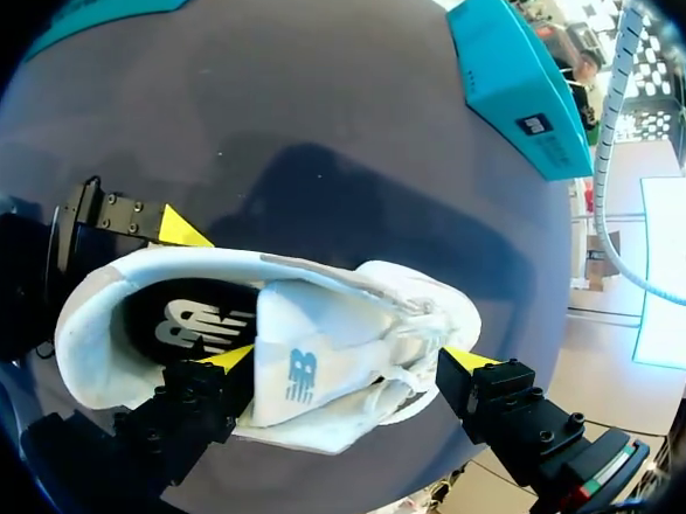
The picture puts the spot at <473, 217> at a depth of 11 inches.
Measured from the camera, the spot at <423, 169> is 9 inches away.
For the spot at <456, 428> versus the spot at <321, 84>, closer to the camera is the spot at <321, 84>.
Seen from the camera, the spot at <264, 183> lies at a depth of 7 inches.
Measured from the camera, the spot at <463, 306> is 7 inches away.
Looking through the camera, the spot at <246, 228> is about 7 inches away.
